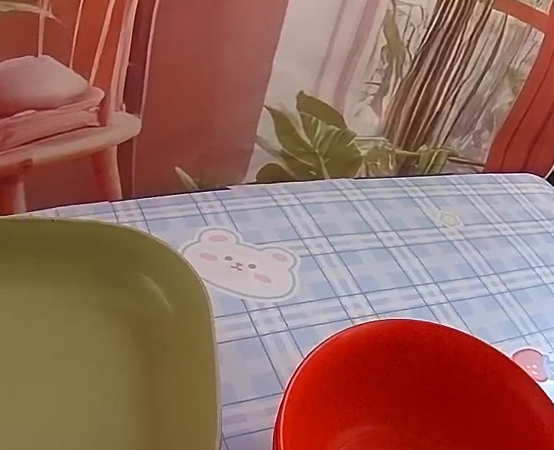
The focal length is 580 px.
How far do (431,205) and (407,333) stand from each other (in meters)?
0.231

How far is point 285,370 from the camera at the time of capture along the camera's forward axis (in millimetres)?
265

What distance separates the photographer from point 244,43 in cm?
48.2

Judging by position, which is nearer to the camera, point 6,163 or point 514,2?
point 6,163

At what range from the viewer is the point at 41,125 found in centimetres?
45.3

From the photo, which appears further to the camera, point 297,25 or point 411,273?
point 297,25

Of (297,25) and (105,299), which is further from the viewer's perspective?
(297,25)

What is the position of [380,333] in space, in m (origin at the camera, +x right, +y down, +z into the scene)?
(0.036, 0.037, 0.194)

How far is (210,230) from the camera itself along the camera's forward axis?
0.340 metres

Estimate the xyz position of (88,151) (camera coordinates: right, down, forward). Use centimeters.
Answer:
(-16.5, -6.9, 49.0)

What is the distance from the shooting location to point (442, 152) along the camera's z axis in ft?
2.091

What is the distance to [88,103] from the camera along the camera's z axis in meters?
0.463

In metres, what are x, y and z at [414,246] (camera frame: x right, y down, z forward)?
(0.088, 0.012, 0.363)

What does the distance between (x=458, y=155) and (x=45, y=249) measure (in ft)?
1.692

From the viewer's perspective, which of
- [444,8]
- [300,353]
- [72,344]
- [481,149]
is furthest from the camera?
[481,149]

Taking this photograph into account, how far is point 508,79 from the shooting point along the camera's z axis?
1.911 ft

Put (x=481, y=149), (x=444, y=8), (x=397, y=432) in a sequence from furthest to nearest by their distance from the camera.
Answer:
(x=481, y=149)
(x=444, y=8)
(x=397, y=432)

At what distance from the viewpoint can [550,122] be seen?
0.632 m

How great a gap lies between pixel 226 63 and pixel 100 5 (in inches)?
5.00

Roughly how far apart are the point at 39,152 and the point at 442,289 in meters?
0.346

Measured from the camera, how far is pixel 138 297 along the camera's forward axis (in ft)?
0.797

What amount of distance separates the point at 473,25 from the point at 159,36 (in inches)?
11.95

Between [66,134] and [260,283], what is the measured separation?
26.0 centimetres
